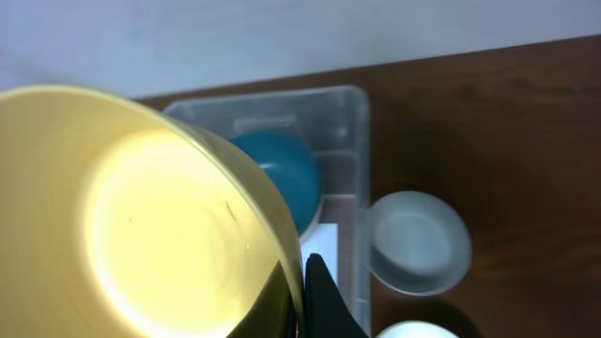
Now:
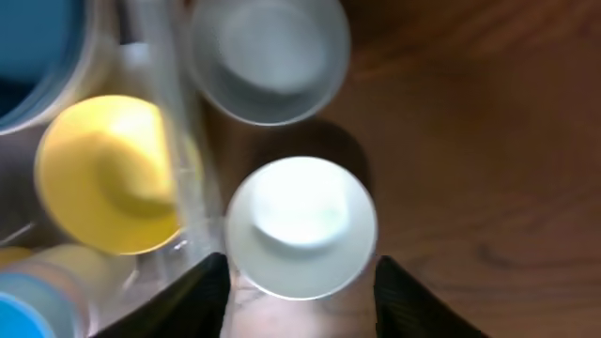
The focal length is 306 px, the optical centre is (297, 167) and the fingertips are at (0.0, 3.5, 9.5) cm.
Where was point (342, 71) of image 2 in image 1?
[464, 266]
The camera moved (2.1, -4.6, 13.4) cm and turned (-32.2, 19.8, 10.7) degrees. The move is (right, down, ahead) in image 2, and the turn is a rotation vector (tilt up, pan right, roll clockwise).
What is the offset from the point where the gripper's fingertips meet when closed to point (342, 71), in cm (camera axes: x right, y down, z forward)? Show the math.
Same point in image 1: (464, 266)
Lens distortion: small
Without the rotation = (464, 266) rotated by (32.2, -19.8, -10.7) degrees = (341, 67)
Disparity in y = 67 − 71 = -4 px, too small to triangulate
Estimated depth ≈ 26.8 cm
Right of the camera = (x − centre x) × depth ÷ focal length = (342 − 297) × 26.8 ÷ 306 = 3.9 cm
Down from the camera = (y − centre y) × depth ÷ focal length = (71 − 167) × 26.8 ÷ 306 = -8.4 cm
Offset = (right, down, depth) − fingertips = (3.9, -8.4, 26.8) − (0.0, 3.5, 9.5) = (3.9, -11.9, 17.3) cm
Between the fingers? no
